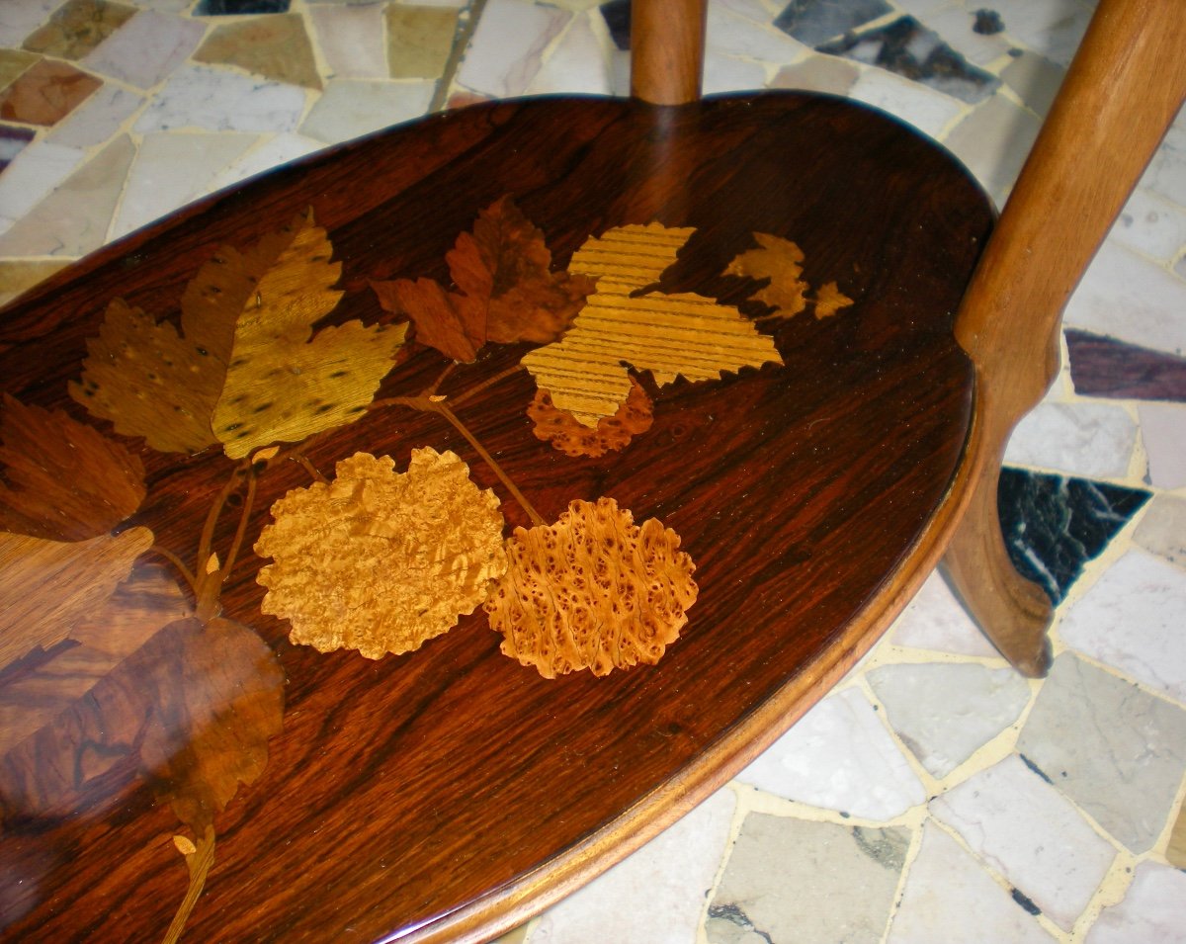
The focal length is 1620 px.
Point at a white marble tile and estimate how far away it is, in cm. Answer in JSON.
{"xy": [838, 761], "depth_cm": 68.4}
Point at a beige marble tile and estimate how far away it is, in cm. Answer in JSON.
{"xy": [265, 48], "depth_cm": 98.3}
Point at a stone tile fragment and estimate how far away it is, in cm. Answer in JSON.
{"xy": [1028, 836], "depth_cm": 66.9}
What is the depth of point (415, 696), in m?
0.495
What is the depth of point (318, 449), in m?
0.537
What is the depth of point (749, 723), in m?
0.483
